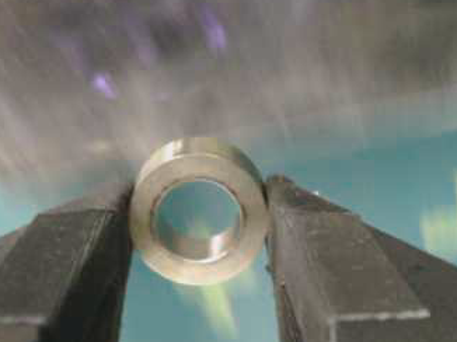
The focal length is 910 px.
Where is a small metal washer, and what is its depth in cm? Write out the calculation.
Location: (196, 261)
Edges: (199, 138), (199, 285)
Span in the image = 285 - 138 = 147 px
Actual span ≈ 2.7 cm
Depth = focal length × actual span / span in the image = 910 × 2.7 / 147 = 16.7 cm
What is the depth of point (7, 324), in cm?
8.6
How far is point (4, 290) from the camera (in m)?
0.096
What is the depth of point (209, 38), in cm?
21.5
